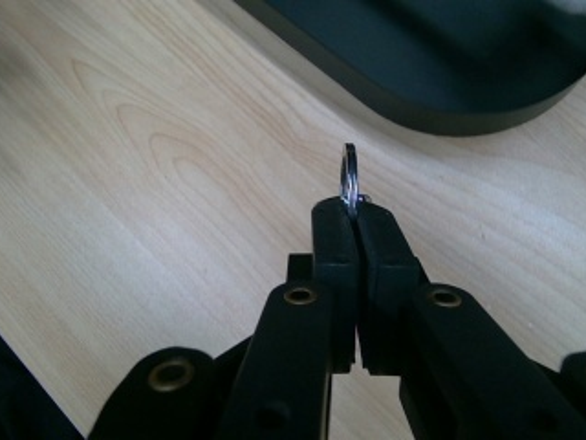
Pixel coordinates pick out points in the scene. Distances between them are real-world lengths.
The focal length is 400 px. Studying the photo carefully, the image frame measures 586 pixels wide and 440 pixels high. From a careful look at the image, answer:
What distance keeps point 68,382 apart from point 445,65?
26.2cm

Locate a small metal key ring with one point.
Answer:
(347, 175)

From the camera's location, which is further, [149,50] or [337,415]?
[149,50]

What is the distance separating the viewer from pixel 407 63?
212mm

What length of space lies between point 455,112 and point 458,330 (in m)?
0.140

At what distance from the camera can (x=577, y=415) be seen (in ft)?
0.151

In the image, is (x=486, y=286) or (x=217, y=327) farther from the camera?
(x=217, y=327)

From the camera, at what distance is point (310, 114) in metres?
0.219

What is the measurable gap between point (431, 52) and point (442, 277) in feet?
0.396

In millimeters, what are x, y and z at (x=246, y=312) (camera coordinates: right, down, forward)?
(-24, 48, 207)

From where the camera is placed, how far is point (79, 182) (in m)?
0.237

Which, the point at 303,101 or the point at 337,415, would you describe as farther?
the point at 303,101

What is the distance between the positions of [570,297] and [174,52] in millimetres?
251

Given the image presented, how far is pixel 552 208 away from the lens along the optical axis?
7.40 inches

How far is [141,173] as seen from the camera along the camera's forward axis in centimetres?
23.1

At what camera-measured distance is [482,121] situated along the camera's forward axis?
0.182 metres

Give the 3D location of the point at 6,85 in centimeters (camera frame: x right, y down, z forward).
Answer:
(-17.9, -8.4, 25.8)

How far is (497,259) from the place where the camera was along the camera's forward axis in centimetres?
18.9
